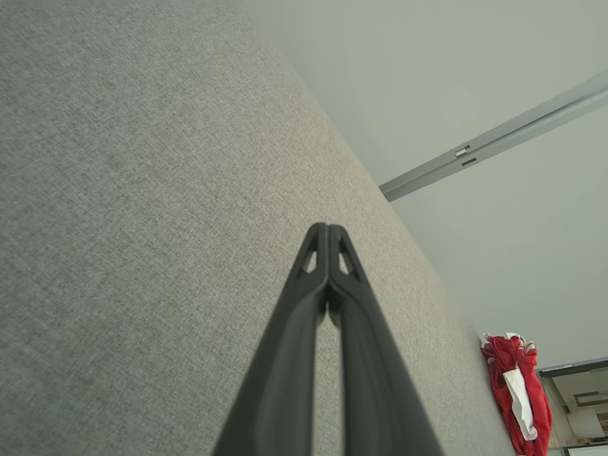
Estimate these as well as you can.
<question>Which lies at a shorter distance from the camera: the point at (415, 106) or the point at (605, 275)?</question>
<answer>The point at (415, 106) is closest.</answer>
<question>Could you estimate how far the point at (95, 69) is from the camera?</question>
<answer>17.2 cm, roughly.</answer>
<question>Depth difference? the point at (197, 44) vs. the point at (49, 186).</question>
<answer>11.2 cm.</answer>
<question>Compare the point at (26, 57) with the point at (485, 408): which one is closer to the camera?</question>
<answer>It's the point at (26, 57).</answer>
